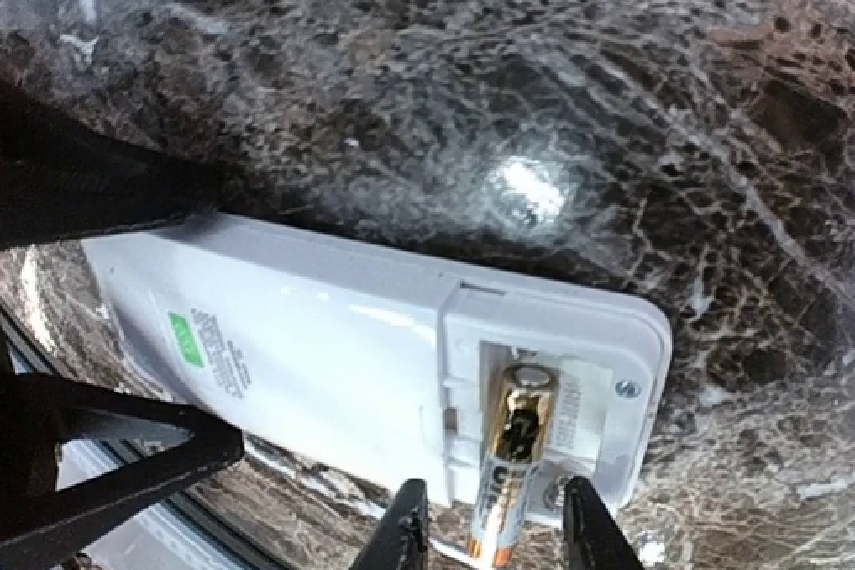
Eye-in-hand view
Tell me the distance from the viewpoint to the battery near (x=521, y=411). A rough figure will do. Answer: 94 millimeters.
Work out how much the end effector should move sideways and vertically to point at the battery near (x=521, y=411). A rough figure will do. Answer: Right by 4 millimeters / up by 16 millimeters.
